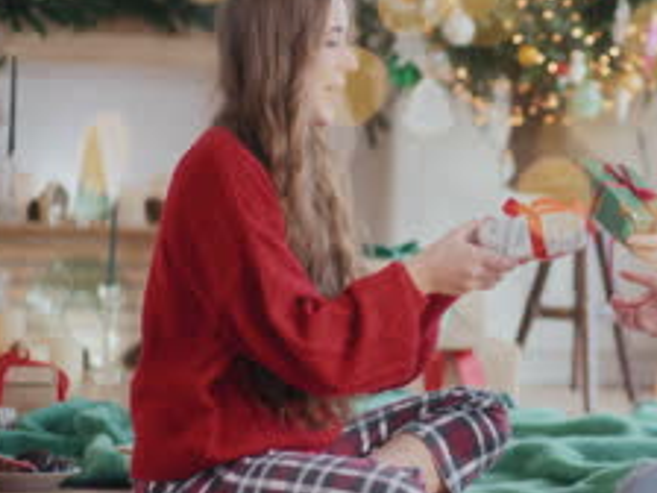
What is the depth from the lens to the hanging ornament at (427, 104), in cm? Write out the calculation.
Edges: (426, 78), (426, 137)
True size across the view: about 19.0 cm
Apparent size = 137 - 78 = 59 px
Focal length: about 1910 px
Distance from the camera = focal length * true size / apparent size = 1910 * 19.0 / 59 = 615.1 cm
